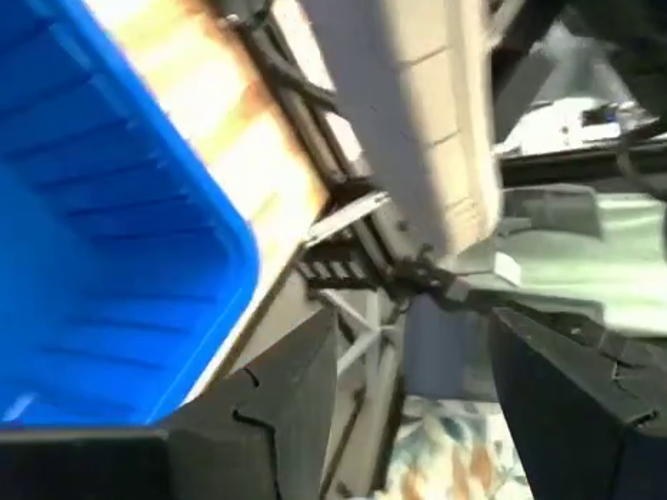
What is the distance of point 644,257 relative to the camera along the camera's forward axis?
8.438ft

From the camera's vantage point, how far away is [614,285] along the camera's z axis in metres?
2.519

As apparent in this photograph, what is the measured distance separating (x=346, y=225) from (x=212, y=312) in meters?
0.443

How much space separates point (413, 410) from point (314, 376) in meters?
2.602

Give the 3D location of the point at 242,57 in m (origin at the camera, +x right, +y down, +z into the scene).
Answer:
(-0.125, -0.267, 0.657)

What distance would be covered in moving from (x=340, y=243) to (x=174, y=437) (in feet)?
2.781

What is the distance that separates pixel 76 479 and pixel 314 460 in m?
0.050

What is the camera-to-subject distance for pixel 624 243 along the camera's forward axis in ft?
8.822

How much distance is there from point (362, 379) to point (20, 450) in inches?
98.84

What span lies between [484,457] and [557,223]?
1.490 metres

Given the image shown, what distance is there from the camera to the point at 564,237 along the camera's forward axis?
9.183 ft

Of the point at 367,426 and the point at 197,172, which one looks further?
the point at 367,426

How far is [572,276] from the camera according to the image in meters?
2.700

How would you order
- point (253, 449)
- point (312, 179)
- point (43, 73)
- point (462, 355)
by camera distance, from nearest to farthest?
point (253, 449) → point (43, 73) → point (312, 179) → point (462, 355)

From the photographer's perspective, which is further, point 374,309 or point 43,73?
point 374,309

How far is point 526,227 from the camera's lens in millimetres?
2904

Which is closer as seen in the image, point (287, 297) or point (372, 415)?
point (287, 297)

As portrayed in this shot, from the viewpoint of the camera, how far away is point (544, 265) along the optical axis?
286.5 centimetres

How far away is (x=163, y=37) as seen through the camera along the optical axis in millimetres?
558

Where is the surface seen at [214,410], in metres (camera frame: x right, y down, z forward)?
(-0.015, 0.021, 0.062)

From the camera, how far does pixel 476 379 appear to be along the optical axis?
2.066 m

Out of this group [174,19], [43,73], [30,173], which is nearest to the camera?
[43,73]

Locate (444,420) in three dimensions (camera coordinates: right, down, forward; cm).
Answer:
(58.6, 89.5, 236.9)
